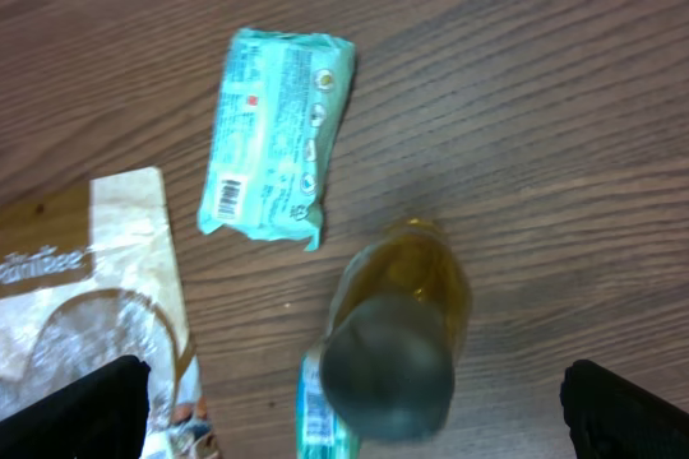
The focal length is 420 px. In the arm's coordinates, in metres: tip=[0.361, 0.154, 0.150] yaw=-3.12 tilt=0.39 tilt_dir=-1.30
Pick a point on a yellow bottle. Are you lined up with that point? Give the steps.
Yellow bottle: at (400, 307)
Where the gripper would land: (365, 379)
Gap right in the picture: about 0.008 m
Gap up in the picture: about 0.016 m
Picture right, in the arm's axes = (cos(yaw), sin(yaw)) = (cos(-3.12), sin(-3.12)) = (-1.000, -0.022)
Picture up, in the arm's axes = (-sin(yaw), cos(yaw)) = (0.022, -1.000)
Move = gap right * picture right + gap up * picture up = 0.008 * (-1.000, -0.022) + 0.016 * (0.022, -1.000) = (-0.008, -0.016) m
New position = tip + move = (0.361, 0.154) + (-0.008, -0.016) = (0.353, 0.138) m
Distance to move = sqrt((-0.008)^2 + (-0.016)^2) = 0.018 m
Lined up (within 0.02 m)? 0.018 < 0.02, so yes
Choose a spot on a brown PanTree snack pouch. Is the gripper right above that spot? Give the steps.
Brown PanTree snack pouch: at (73, 295)
Where the gripper would land: (365, 379)
Gap right in the picture: about -0.195 m
Gap up in the picture: about -0.016 m, after correcting for the viewing angle (in raw pixels, the point is above the landing spot)
Picture right, in the arm's axes = (cos(yaw), sin(yaw)) = (cos(-3.12), sin(-3.12)) = (-1.000, -0.022)
Picture up, in the arm's axes = (-sin(yaw), cos(yaw)) = (0.022, -1.000)
Move = gap right * picture right + gap up * picture up = -0.195 * (-1.000, -0.022) + (-0.016) * (0.022, -1.000) = (0.195, 0.020) m
New position = tip + move = (0.361, 0.154) + (0.195, 0.020) = (0.556, 0.174) m
Distance to move = sqrt(0.195^2 + 0.020^2) = 0.196 m
Lined up (within 0.02 m)? 0.196 >= 0.02, so no
